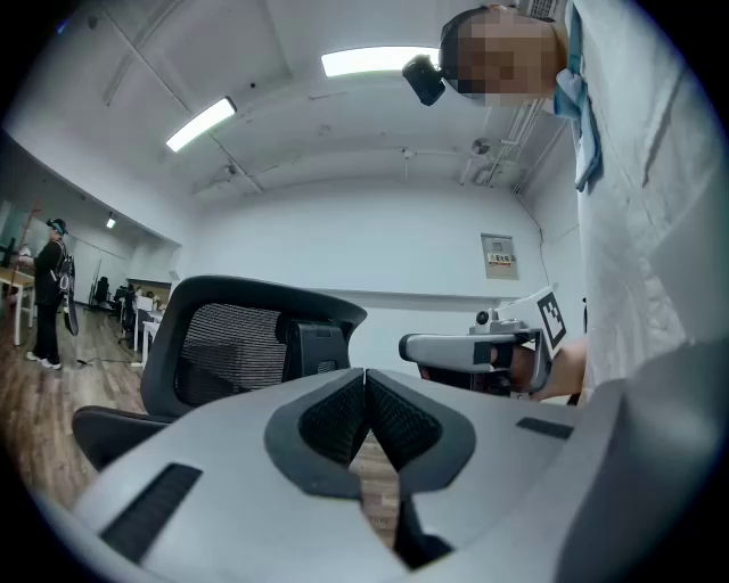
* **farther target (the point at [358, 161], the point at [295, 195]):** the point at [295, 195]
* **depth of the point at [481, 292]:** 2.0m
* **measured depth of the point at [412, 325]:** 2.1m
